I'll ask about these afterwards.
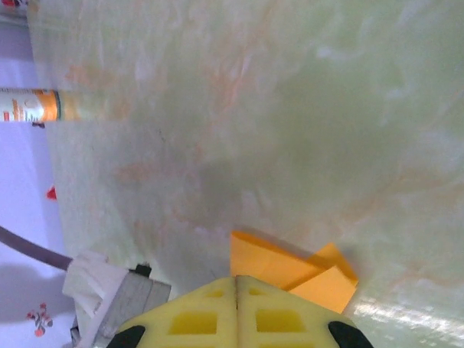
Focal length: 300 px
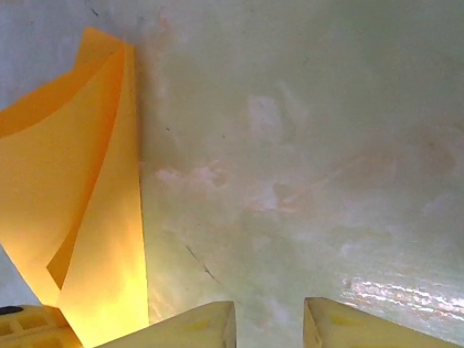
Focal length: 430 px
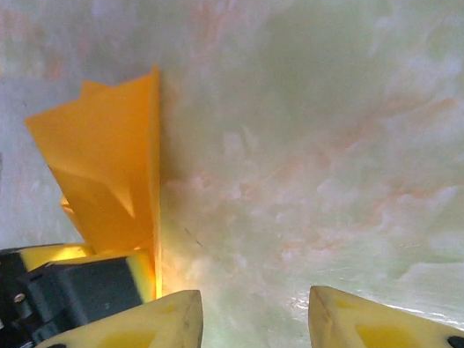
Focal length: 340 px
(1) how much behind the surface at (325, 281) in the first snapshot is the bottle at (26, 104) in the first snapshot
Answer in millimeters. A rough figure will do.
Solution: 329 millimetres.
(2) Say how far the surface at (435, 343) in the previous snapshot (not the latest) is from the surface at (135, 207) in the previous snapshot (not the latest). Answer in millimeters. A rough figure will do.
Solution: 144 millimetres.
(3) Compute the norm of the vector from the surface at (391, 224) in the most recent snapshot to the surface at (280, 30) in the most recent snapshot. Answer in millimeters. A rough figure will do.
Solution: 103 millimetres.
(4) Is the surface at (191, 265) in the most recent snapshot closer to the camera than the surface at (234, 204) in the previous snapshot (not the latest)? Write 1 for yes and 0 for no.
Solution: 0
